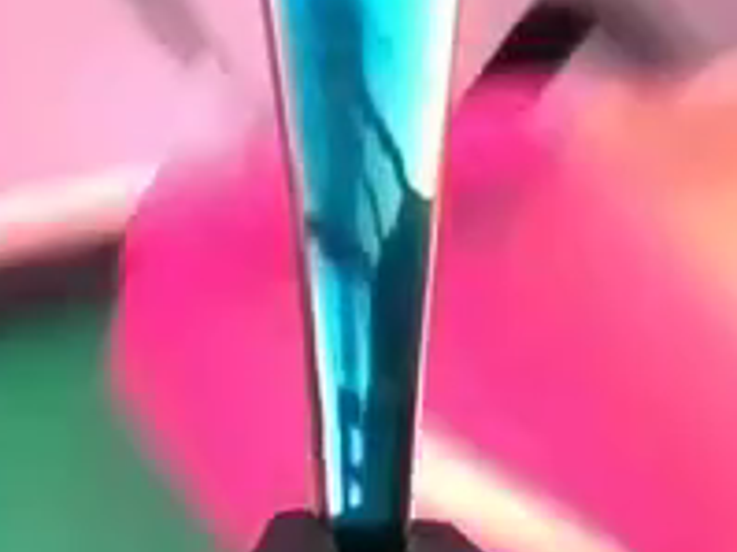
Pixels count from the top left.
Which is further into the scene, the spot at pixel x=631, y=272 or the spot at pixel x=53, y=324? the spot at pixel x=631, y=272
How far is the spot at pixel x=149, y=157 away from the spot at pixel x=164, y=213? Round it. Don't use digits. one hundred thirty-nine centimetres
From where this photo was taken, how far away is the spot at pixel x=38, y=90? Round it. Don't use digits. one hundred sixty-eight centimetres
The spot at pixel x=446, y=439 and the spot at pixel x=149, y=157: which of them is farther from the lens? the spot at pixel x=149, y=157
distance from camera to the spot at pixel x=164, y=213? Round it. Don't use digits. thirty-three centimetres
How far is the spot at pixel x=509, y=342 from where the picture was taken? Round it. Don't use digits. forty-five centimetres
